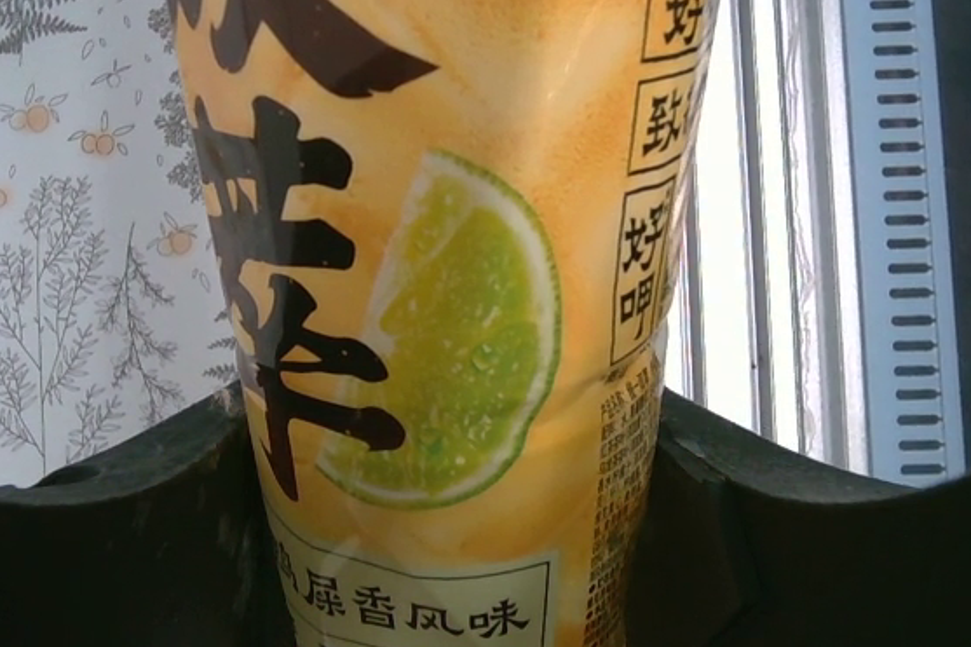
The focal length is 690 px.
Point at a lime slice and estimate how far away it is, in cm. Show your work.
Pixel: (462, 330)
Opposite edges: (368, 314), (553, 374)
Apparent span = sqrt((553 - 368)^2 + (374 - 314)^2) = 194 px
Physical span: about 1.9 cm
Distance = focal length * physical span / apparent span = 690 * 1.9 / 194 = 6.8 cm
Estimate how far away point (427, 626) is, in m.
0.079
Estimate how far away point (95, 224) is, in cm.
32.4
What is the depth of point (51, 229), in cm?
32.5
